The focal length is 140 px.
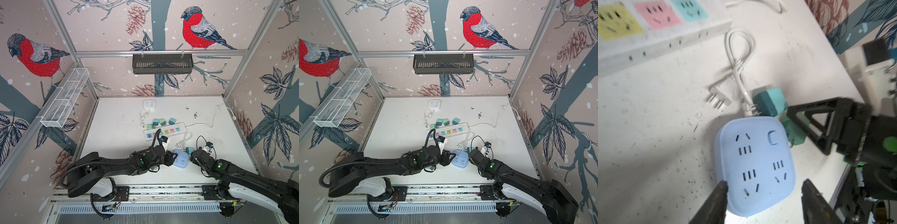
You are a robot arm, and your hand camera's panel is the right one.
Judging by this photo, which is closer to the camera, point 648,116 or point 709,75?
point 648,116

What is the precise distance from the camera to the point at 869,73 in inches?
6.35

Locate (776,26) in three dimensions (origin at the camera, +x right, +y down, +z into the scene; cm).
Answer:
(7.2, -19.5, 33.6)

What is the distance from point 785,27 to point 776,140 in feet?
0.97

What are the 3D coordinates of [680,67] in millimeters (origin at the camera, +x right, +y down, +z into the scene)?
(-86, -55, 198)

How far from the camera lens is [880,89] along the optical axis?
0.526 feet

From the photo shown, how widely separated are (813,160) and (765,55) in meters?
0.21

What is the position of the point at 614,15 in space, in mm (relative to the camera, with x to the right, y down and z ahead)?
(-128, -88, 153)

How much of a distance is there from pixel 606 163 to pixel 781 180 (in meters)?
0.17

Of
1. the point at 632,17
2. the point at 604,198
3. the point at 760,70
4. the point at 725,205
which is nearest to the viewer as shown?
the point at 725,205

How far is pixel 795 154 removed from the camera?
0.789ft

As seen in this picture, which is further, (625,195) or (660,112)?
(660,112)

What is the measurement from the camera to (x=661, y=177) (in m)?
0.15

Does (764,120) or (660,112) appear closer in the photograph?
(660,112)

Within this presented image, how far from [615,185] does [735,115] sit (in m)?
0.13

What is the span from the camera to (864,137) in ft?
0.46

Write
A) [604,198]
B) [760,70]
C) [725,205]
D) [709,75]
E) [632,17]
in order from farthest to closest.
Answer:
[760,70] > [709,75] > [632,17] > [604,198] > [725,205]

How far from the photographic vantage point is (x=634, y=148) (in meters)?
0.15

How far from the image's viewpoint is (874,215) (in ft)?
0.92

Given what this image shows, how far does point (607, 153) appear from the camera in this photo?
145 mm

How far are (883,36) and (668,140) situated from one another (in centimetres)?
59.3

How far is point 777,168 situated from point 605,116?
18.2 cm

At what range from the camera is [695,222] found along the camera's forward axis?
2.66 inches
